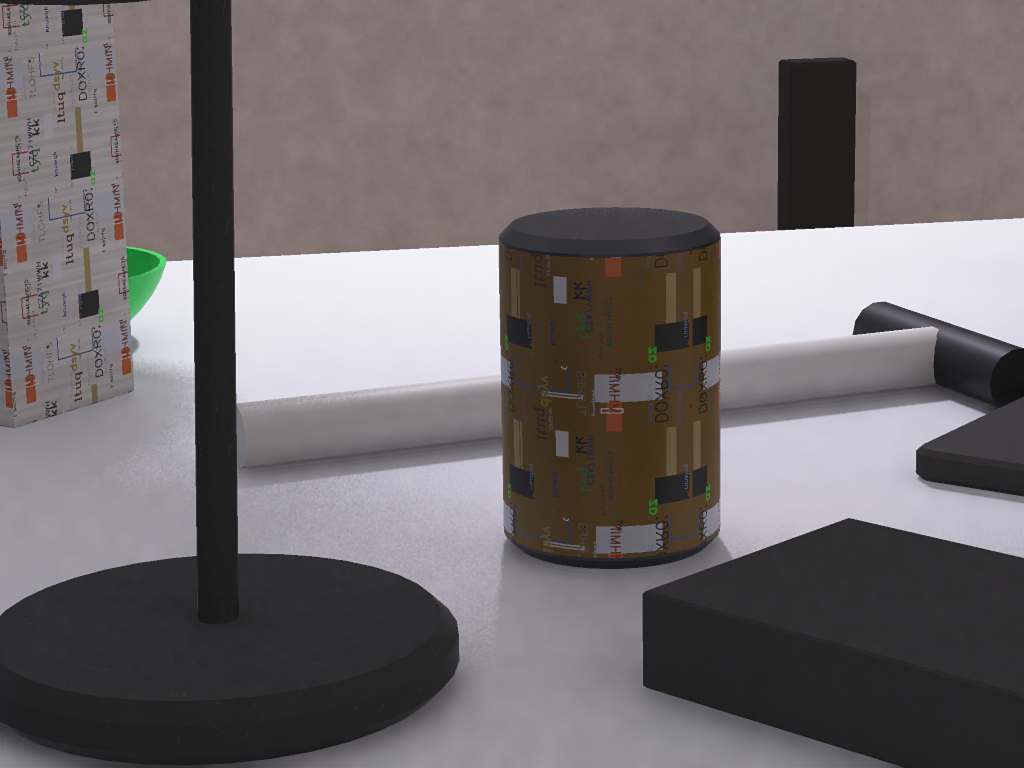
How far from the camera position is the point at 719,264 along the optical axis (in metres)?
0.795

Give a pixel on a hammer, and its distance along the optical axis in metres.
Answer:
[746,382], 0.988 metres

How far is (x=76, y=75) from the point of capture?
1.000 metres

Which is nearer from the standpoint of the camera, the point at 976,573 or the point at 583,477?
the point at 976,573

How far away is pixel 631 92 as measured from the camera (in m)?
4.159

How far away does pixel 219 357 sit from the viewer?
2.271 ft

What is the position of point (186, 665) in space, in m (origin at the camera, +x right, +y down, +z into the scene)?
(-0.089, 0.077, 0.658)

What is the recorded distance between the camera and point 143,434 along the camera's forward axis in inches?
38.56

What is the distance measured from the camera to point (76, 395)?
1022 millimetres

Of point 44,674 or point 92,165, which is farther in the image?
point 92,165

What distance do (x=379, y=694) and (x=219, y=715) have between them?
0.147 ft

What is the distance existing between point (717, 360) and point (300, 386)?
30.4 centimetres

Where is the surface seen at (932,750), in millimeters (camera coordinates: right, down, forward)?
(108, 94, 617)

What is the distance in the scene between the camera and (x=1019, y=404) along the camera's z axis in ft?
3.126

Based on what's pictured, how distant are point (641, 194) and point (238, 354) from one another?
311.5 cm

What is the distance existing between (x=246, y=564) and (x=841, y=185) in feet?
10.572

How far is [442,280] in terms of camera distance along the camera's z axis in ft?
4.242

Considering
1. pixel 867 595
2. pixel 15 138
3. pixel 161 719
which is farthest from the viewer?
pixel 15 138
